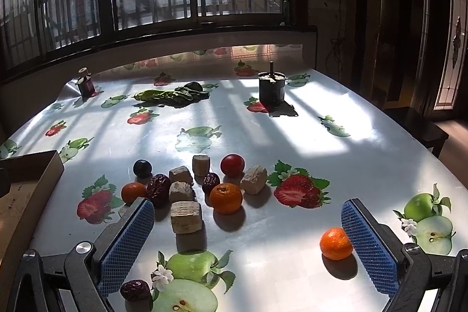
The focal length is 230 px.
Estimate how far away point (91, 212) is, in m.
0.228
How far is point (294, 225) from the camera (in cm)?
22.2
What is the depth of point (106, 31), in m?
1.226
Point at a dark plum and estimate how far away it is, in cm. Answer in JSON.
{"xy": [142, 168], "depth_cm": 28.6}
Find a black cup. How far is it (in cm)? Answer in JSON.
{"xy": [271, 93], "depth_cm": 47.9}
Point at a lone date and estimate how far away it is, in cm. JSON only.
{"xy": [135, 289], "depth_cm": 14.4}
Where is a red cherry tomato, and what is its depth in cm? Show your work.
Location: (232, 165)
Edge pixels: (220, 164), (244, 168)
Apparent span = √((244 − 220)² + (168 − 164)²) = 24 px
True span ≈ 3.1 cm
Depth = focal length × true span ÷ apparent span = 230 × 3.1 ÷ 24 = 29.7 cm
